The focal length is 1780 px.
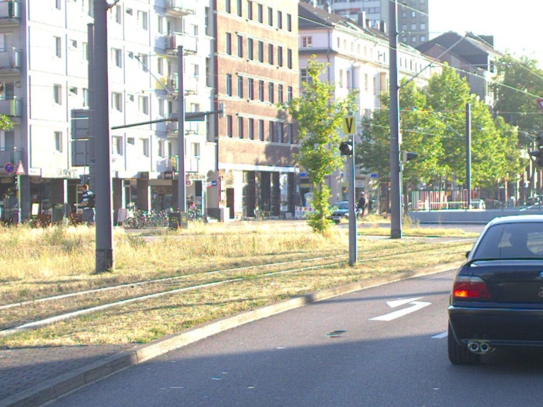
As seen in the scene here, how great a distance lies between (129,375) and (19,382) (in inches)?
54.0

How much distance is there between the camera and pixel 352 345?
19042 millimetres

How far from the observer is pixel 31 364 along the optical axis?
52.0ft

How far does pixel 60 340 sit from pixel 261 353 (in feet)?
7.23

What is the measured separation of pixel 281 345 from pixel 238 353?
3.86ft

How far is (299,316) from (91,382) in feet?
30.7

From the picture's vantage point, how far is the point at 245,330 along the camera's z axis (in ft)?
68.1

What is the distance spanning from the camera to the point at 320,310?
80.0 feet

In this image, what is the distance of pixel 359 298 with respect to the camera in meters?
27.2

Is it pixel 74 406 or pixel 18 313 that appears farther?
pixel 18 313

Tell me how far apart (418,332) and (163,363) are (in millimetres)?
4935

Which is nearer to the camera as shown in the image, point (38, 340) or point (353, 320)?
point (38, 340)

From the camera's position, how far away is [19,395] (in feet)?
42.9

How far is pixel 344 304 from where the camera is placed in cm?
2548

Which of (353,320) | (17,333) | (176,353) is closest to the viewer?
(176,353)

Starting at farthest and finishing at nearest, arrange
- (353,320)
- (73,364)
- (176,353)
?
(353,320) → (176,353) → (73,364)

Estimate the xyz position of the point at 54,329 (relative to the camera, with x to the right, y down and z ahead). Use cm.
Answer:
(-256, 147, 2099)

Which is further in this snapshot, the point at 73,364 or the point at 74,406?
the point at 73,364

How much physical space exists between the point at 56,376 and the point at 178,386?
102 centimetres

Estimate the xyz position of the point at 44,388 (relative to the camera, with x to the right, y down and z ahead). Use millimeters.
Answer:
(-1718, 1392, 13436)

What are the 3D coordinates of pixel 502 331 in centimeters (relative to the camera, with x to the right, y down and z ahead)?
(195, 107, 1495)

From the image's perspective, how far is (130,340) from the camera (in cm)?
1797

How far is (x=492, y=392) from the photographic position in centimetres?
1465
